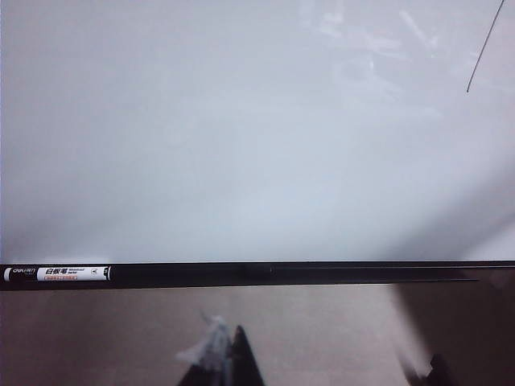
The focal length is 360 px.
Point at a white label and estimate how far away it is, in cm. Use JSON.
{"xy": [47, 273], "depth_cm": 40.5}
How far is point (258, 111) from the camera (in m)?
0.362
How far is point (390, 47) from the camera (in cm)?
35.0
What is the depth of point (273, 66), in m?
0.342
